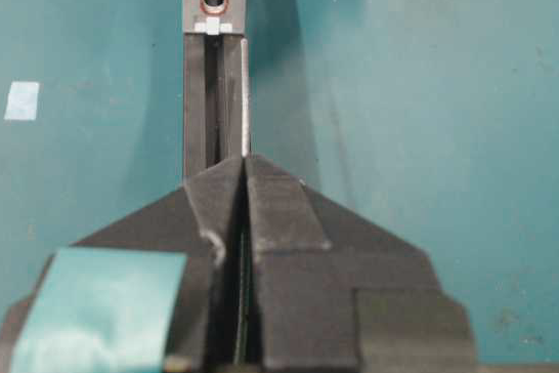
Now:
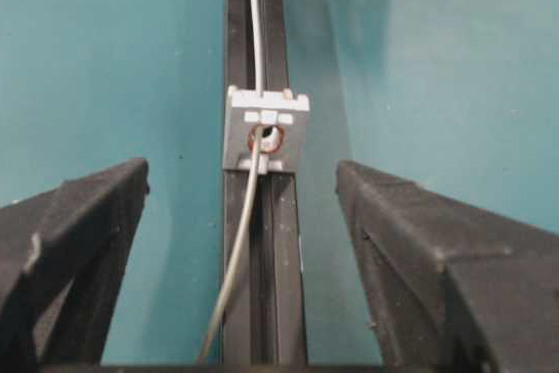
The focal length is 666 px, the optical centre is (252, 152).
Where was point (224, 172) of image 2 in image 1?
[184, 36]
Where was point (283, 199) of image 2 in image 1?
[233, 54]
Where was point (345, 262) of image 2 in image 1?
[295, 121]
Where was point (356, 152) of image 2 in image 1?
[306, 36]
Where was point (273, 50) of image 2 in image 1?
out of view
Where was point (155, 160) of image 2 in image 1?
[130, 47]
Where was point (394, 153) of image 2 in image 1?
[339, 36]
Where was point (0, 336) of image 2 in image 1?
on the gripper
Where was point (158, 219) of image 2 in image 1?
[134, 92]
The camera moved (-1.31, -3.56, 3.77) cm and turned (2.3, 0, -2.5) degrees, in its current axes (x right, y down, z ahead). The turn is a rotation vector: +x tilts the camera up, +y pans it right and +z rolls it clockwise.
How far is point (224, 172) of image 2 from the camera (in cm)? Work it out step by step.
In image 1: (184, 36)
Lens distortion: small
Without the rotation = (184, 36) rotated by (-2.3, 0, 2.5) degrees = (189, 61)
Parallax in y = 61 − 172 = -111 px
Pixels from centre = 61 − 152 = -91 px
Depth = (focal length × move down − pixels from centre × move ahead) ÷ parallax = (666 × (-3.56) − (-91) × 3.77) ÷ (-111) = (-2370.96 − (-343.07)) ÷ (-111) = -2027.89 ÷ (-111) = 18.3 cm
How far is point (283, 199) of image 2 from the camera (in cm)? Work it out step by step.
In image 1: (233, 54)
Lens distortion: small
Without the rotation = (233, 54) rotated by (-2.3, 0, 2.5) degrees = (237, 80)
Parallax in y = 80 − 199 = -119 px
Pixels from centre = 80 − 152 = -72 px
Depth = (focal length × move down − pixels from centre × move ahead) ÷ parallax = (666 × (-3.56) − (-72) × 3.77) ÷ (-119) = (-2370.96 − (-271.44)) ÷ (-119) = -2099.52 ÷ (-119) = 17.6 cm
